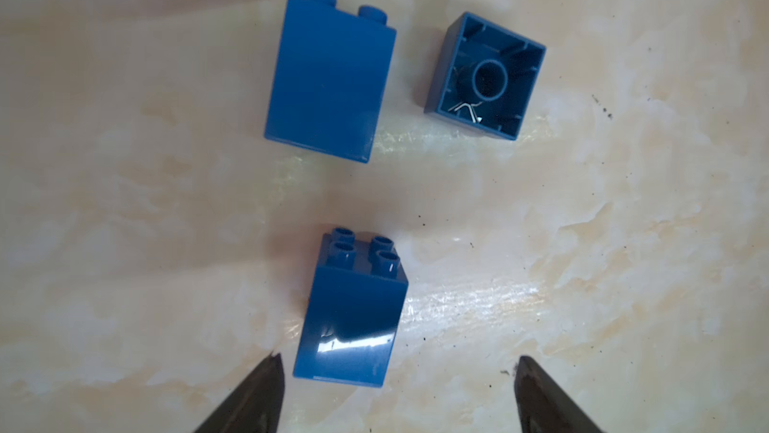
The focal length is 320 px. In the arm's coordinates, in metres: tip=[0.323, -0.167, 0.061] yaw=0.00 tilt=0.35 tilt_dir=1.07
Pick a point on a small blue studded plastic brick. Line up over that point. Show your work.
Small blue studded plastic brick: at (352, 325)
Where the gripper would land: (392, 340)
Gap right in the image ≈ -0.014 m
Gap up in the image ≈ 0.006 m
Image right, in the arm's axes = (cos(yaw), sin(yaw)) = (cos(0.00), sin(0.00)) = (1.000, 0.000)
Image up, in the arm's axes = (-sin(yaw), cos(yaw)) = (0.000, 1.000)
Move = gap right · image right + gap up · image up = -0.014 · (1.000, 0.000) + 0.006 · (0.000, 1.000) = (-0.014, 0.006) m
Target = tip + move = (0.323, -0.167) + (-0.014, 0.006) = (0.309, -0.161) m
Length of the move = √((-0.014)² + 0.006²) = 0.015 m
Lined up to begin with (within 0.02 m)? 0.015 < 0.02, so yes
